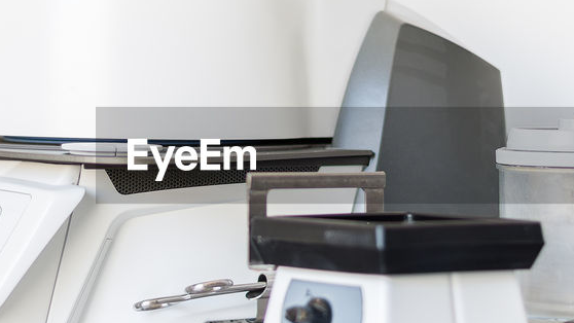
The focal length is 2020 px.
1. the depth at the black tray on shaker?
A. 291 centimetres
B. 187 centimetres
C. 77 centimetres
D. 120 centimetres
D
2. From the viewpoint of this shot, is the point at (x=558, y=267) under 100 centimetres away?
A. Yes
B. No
B
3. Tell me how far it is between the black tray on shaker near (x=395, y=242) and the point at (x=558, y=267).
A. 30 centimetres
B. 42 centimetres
A
